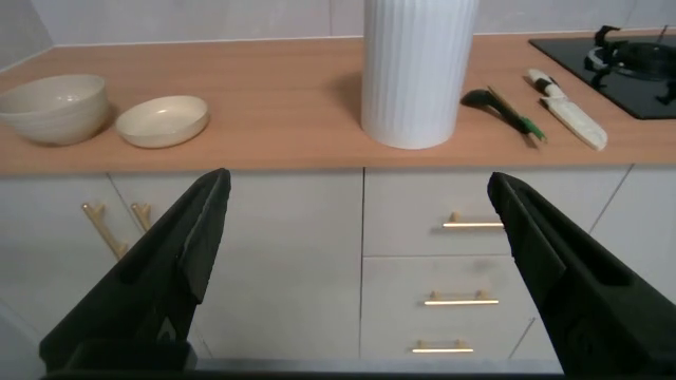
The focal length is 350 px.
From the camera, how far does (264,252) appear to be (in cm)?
62.5

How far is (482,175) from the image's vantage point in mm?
498

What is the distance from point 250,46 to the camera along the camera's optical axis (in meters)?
0.851

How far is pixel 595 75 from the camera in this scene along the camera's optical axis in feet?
2.162

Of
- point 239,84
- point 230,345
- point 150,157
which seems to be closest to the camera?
point 150,157

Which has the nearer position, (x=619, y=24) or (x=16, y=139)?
(x=16, y=139)

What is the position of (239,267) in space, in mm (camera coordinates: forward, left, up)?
(659, 191, -147)

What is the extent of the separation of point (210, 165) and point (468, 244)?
44.3 cm

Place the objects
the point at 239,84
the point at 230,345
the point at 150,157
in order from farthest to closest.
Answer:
the point at 230,345
the point at 239,84
the point at 150,157

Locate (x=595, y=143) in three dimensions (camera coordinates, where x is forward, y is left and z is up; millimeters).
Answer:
(479, -356, 67)

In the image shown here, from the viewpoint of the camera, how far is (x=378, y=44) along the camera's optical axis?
414mm

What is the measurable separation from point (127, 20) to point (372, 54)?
2.581 feet

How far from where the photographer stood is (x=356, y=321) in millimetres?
796

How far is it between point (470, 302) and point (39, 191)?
0.780 meters

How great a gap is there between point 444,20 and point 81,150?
0.521 meters

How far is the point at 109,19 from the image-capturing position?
0.877 meters

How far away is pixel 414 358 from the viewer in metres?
0.929

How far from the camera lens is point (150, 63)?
782mm

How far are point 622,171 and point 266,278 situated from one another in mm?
616

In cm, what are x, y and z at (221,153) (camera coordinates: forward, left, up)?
(47.9, 16.4, 5.2)

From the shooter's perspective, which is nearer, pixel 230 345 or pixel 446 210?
pixel 446 210

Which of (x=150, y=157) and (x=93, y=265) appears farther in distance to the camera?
(x=93, y=265)

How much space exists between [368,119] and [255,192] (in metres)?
0.199
